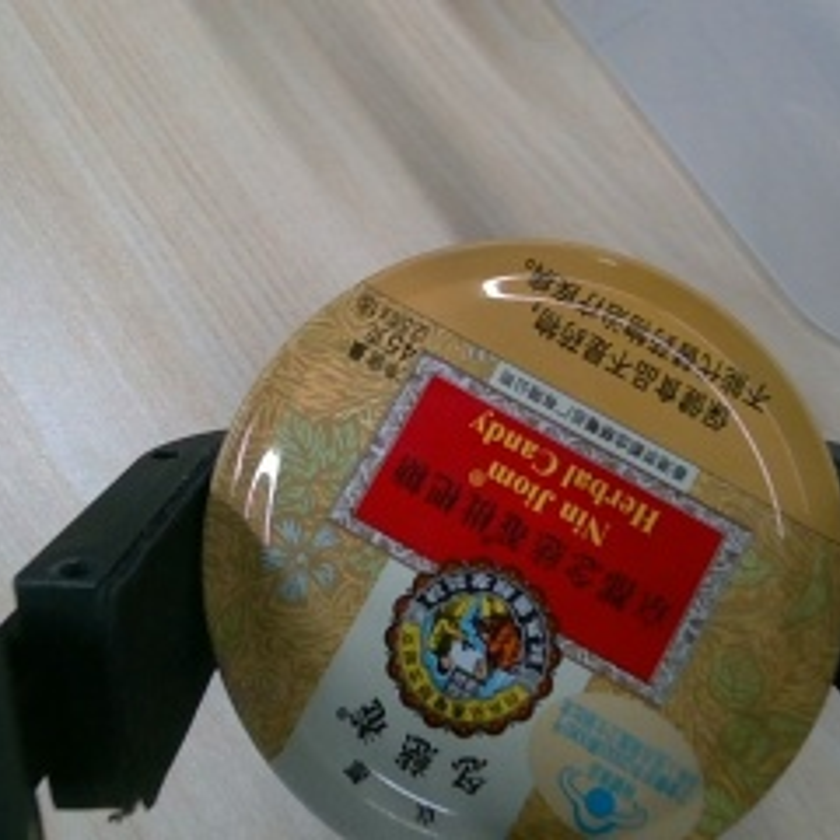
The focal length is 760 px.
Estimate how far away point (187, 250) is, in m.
0.149
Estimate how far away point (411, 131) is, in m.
0.152
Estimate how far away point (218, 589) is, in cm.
8.0
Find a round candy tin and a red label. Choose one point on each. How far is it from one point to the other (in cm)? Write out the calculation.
Round candy tin: pixel (530, 572), depth ≈ 7.8 cm
Red label: pixel (481, 495), depth ≈ 7.8 cm
Difference in the image plane ≈ 0.9 cm
Depth difference = 7.8 - 7.8 = 0.0 cm
Distance = √(difference in the image plane² + depth difference²) = √(0.9² + 0.0²) = 0.9 cm
